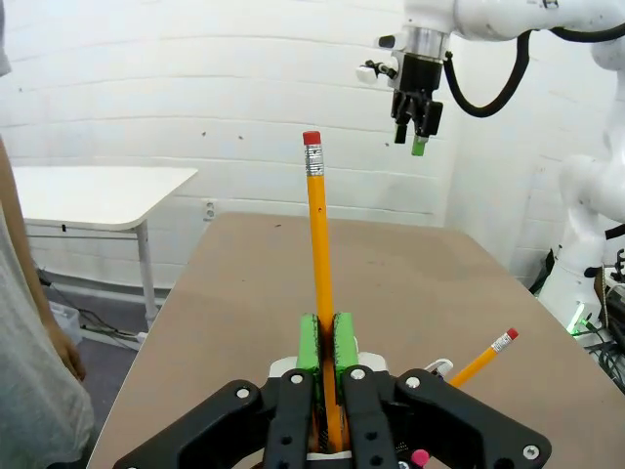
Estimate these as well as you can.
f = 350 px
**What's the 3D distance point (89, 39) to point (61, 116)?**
44 centimetres

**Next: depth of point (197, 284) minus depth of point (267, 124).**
-111 centimetres

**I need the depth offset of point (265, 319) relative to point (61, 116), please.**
-104 centimetres

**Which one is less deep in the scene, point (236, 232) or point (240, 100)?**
Point (236, 232)

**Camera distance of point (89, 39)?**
133 centimetres

